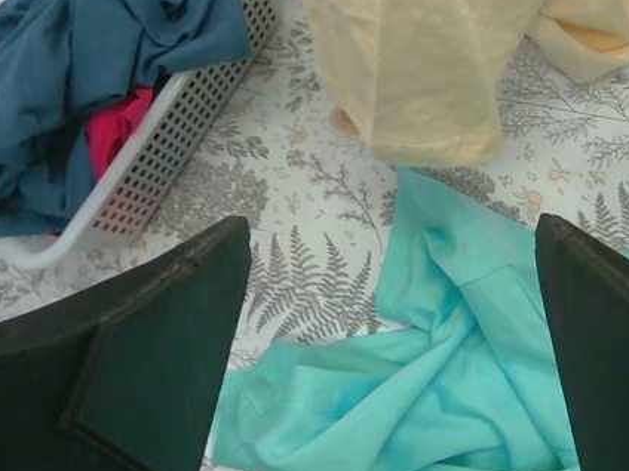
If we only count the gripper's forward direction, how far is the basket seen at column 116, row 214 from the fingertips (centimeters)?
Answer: 18.8 centimeters
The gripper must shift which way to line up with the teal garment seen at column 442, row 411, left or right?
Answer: Right
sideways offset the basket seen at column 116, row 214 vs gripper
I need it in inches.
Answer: Left by 9.1 inches
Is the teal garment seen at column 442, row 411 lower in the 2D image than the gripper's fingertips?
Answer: Yes
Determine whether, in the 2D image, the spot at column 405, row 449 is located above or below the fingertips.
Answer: Below
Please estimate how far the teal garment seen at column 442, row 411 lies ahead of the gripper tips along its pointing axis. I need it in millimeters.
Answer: 35 millimeters
